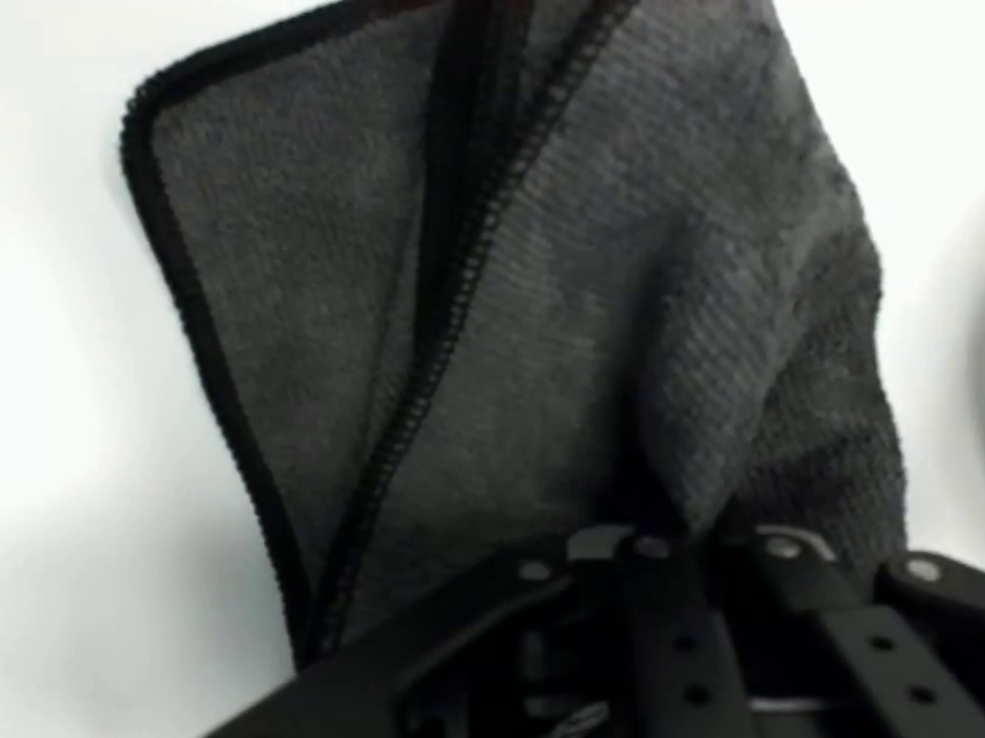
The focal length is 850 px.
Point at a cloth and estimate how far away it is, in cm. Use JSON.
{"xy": [501, 215], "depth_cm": 14.0}
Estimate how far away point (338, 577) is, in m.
0.160
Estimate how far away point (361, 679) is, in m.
0.097
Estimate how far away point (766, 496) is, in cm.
14.8
